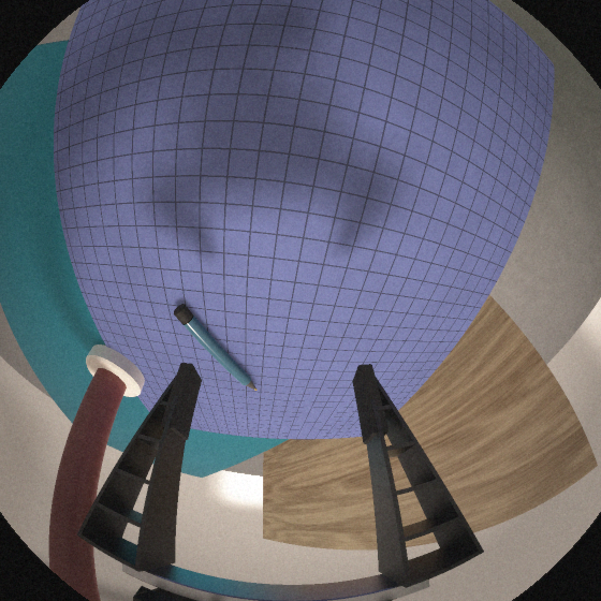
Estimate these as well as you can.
### Which is nearer to the camera, would you say: the spot at (317, 66) or the spot at (522, 206)? Answer in a sentence.
The nearer one is the spot at (317, 66).

### Which is nearer to the camera, would you say: the spot at (435, 114) or the spot at (237, 305)? Answer in a sentence.
The nearer one is the spot at (435, 114).

### Which is nearer to the camera, would you say: the marker located at (211, 345) or the spot at (443, 177)? Answer in a sentence.
The nearer one is the spot at (443, 177).

### Which is nearer to the camera, would you say: the spot at (157, 252) or the spot at (362, 346)? Answer in a sentence.
The nearer one is the spot at (157, 252).

### Determine the distance from the marker located at (211, 345) to the spot at (362, 346). Roughly is fine. Tell me briefly.
Close to 14 centimeters.

### Judging from the image, how far is the spot at (317, 66) from the spot at (435, 114)? Roughly is fine. Tell me briefly.
8 centimeters

### Checking: how far is the spot at (237, 305) from the spot at (522, 206)? Roughly is fine. Answer in a sentence.
It comes to 27 centimeters.

